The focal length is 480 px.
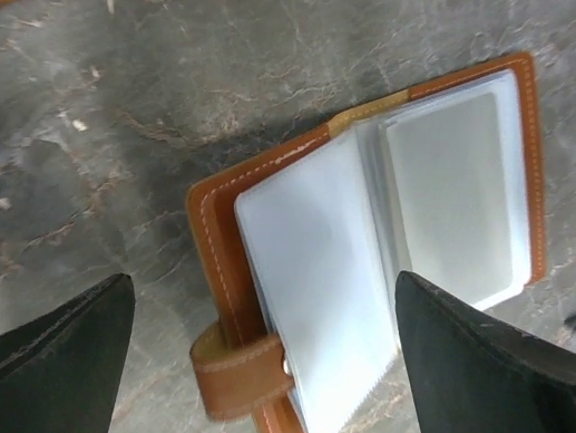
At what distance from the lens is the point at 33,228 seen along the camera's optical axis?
14.0cm

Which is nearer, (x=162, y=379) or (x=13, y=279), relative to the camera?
(x=13, y=279)

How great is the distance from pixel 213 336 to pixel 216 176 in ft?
0.151

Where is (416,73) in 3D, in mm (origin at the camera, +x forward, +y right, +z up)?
(180, 47, 53)

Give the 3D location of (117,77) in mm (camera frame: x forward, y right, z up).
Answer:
(140, -50, 41)

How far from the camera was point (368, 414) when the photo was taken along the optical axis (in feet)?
0.703

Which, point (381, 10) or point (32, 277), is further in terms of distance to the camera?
point (381, 10)

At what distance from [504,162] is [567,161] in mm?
53

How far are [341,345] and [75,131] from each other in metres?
0.108

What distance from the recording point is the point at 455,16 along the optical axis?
0.180 metres

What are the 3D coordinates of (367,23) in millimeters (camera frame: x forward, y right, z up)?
(167, 27, 66)

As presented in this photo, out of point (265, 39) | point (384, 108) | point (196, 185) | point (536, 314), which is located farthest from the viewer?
point (536, 314)

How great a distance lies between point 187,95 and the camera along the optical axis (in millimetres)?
149

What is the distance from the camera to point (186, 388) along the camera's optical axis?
0.174 meters

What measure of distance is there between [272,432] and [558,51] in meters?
0.189

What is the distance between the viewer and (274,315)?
0.138 m

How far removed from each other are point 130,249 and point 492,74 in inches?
5.85

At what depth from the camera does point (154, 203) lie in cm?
15.3

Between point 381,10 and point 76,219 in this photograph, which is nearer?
point 76,219

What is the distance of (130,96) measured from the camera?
14.2 centimetres

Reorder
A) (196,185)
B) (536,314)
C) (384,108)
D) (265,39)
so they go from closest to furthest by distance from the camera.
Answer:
(196,185) < (265,39) < (384,108) < (536,314)

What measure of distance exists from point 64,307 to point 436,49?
0.501 ft

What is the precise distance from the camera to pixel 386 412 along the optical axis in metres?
0.218
